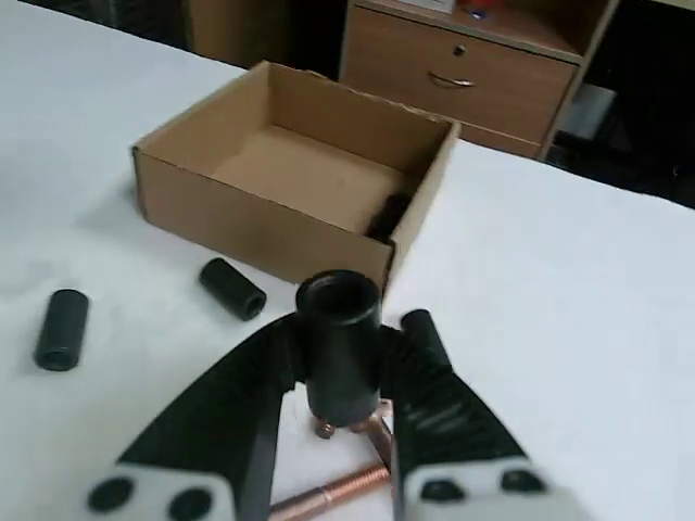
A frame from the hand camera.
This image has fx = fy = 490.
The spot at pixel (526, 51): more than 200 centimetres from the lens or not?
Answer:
Nope.
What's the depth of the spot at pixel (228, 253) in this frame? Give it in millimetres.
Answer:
286
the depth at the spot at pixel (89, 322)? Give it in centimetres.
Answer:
23.8
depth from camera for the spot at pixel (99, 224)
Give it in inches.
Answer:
11.4
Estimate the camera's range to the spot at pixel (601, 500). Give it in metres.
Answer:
0.216
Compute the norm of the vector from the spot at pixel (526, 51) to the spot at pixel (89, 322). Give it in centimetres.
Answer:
105.3
